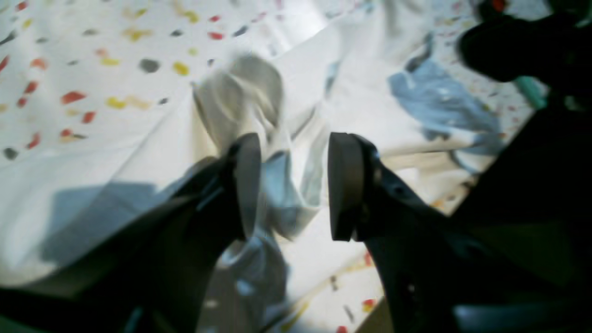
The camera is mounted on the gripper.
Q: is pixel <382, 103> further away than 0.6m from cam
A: Nope.
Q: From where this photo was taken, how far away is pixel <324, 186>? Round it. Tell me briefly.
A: Along the camera's viewing axis, pixel <324, 186> is 23cm out.
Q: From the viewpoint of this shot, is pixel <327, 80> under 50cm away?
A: Yep.
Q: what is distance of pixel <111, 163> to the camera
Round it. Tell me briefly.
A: The camera is separated from pixel <111, 163> by 18cm.
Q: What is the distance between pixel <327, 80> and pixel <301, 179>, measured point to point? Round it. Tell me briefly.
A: The direct distance between pixel <327, 80> and pixel <301, 179> works out to 11cm.
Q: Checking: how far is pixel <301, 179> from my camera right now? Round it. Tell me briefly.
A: From the viewpoint of this photo, pixel <301, 179> is 22cm away.
